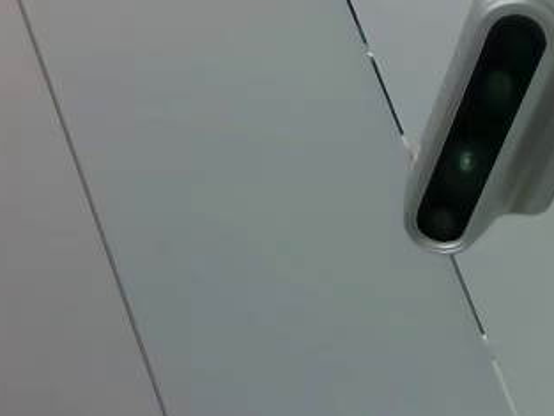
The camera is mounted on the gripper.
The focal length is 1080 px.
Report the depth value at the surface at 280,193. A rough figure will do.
784 millimeters
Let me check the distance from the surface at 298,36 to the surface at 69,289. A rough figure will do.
379 millimeters
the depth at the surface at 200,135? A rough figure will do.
736 millimeters
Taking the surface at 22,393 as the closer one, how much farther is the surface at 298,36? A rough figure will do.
356 millimeters
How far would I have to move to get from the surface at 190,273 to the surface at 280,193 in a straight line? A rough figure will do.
137 millimeters
